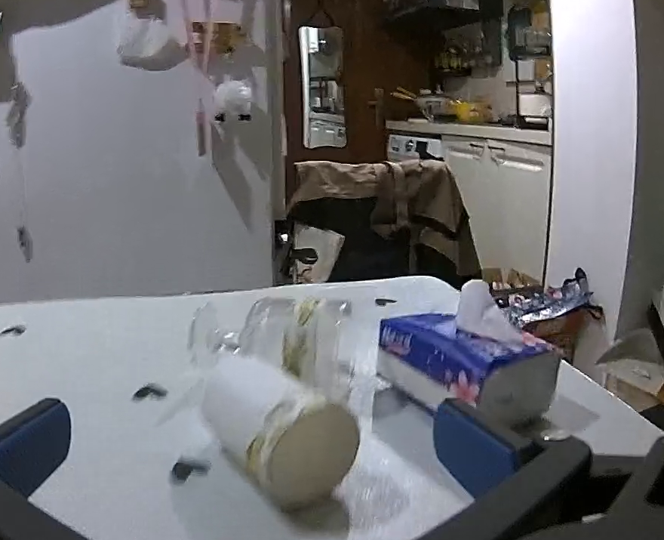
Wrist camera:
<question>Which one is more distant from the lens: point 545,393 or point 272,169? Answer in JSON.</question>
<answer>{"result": "point 272,169"}</answer>
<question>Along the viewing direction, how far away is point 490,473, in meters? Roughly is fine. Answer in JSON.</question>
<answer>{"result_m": 0.1}</answer>
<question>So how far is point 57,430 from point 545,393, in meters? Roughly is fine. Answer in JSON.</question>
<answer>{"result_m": 0.4}</answer>
